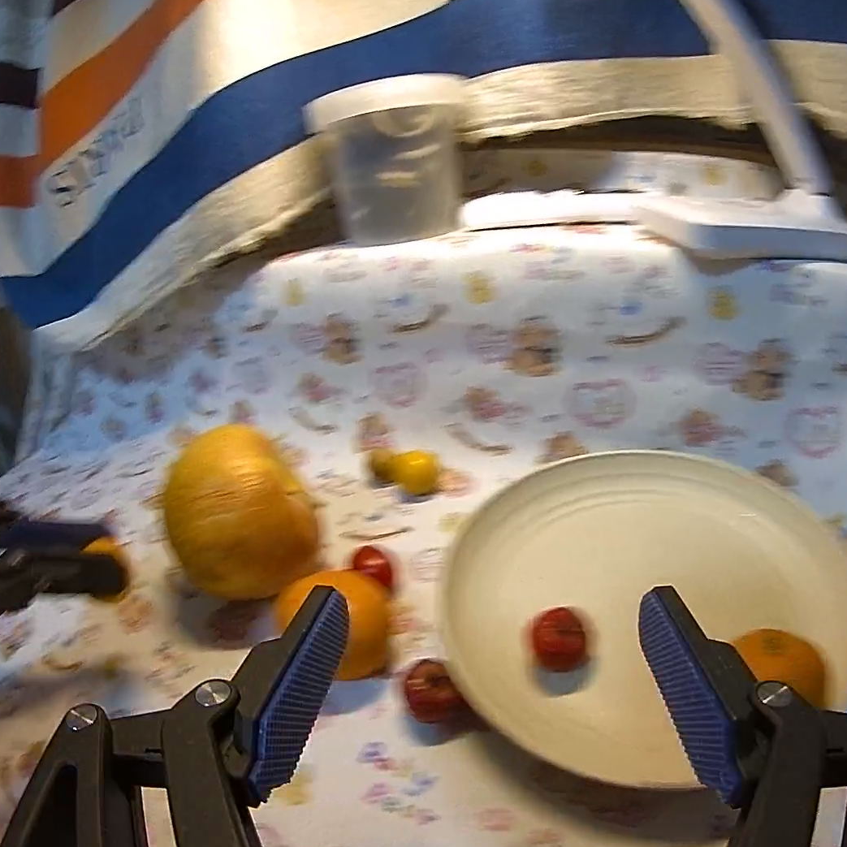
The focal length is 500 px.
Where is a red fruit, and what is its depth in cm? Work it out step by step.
Location: (559, 636)
Edges: (530, 648), (586, 633)
Span in pixels = √((586 − 530)² + (648 − 633)²) = 58 px
Physical span ≈ 2.2 cm
Depth = focal length × physical span / span in pixels = 500 × 2.2 / 58 = 19.0 cm
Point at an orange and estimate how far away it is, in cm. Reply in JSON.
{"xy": [784, 660], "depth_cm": 13.6}
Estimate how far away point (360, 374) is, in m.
0.327
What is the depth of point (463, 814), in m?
0.144
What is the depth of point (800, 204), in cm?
22.7
